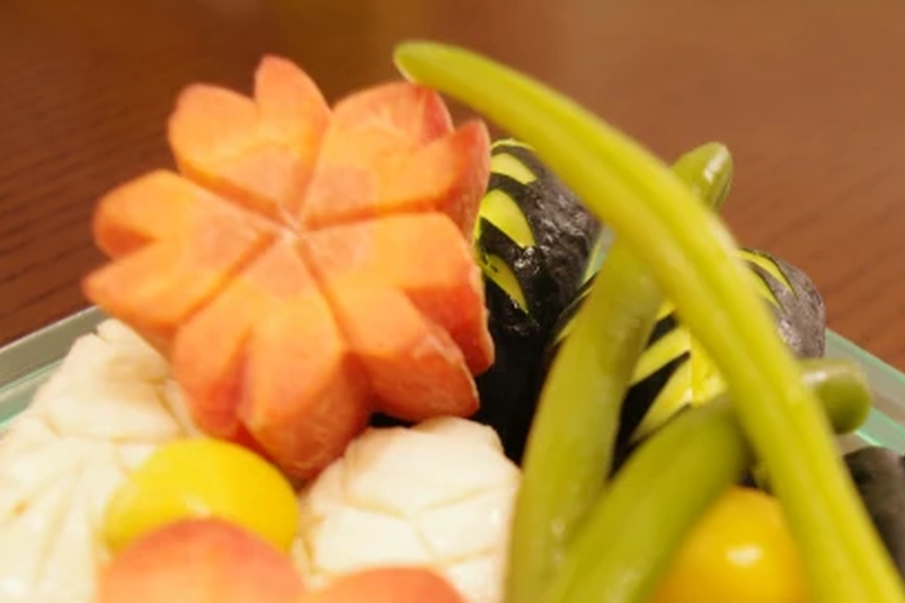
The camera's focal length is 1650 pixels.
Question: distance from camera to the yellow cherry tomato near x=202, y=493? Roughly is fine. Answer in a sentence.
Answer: It's roughly 158 mm from the lens.

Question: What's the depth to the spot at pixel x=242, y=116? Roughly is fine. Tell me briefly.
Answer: Around 175 mm.

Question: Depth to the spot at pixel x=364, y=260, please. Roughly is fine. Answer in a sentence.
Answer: I'd say 167 mm.

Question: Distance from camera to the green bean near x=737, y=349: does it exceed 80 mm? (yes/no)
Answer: yes

